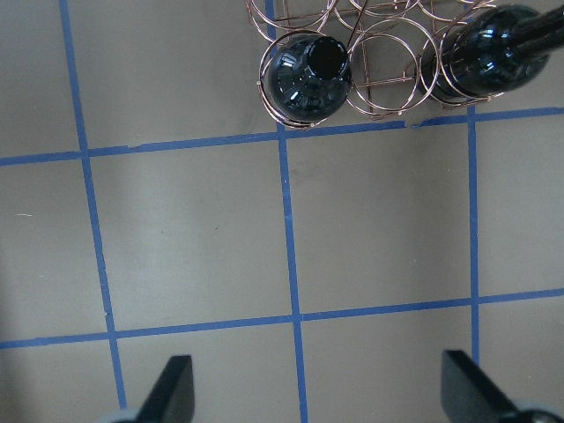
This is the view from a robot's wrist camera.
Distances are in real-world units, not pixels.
Q: Work out how far point x=429, y=169 is from point x=324, y=33.
A: about 21.1 centimeters
Q: Find the depth of point x=423, y=84.
A: about 44.6 centimeters
Q: What's the 3D distance the basket seen at x=380, y=87 to point x=471, y=185? It may not be in the frame, in which case answer 'absent'.
A: about 17.1 centimeters
